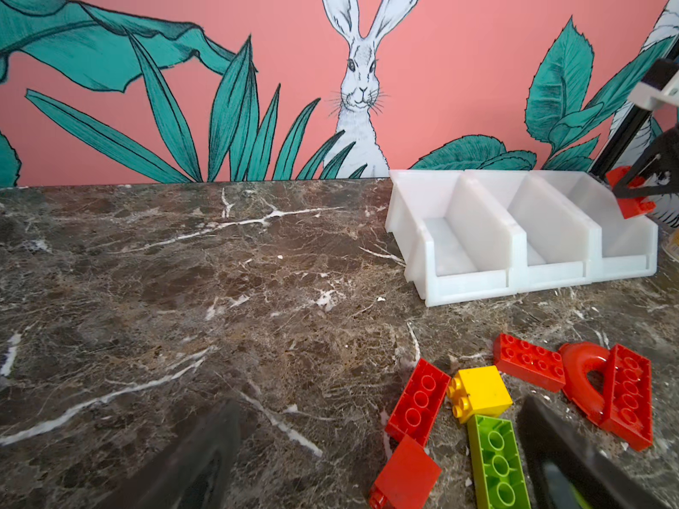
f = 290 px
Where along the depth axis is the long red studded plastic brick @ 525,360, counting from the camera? 11.6in
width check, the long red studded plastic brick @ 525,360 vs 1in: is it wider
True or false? true
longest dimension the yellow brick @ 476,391 1.9in
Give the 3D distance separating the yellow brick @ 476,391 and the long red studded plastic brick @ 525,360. 3.1in
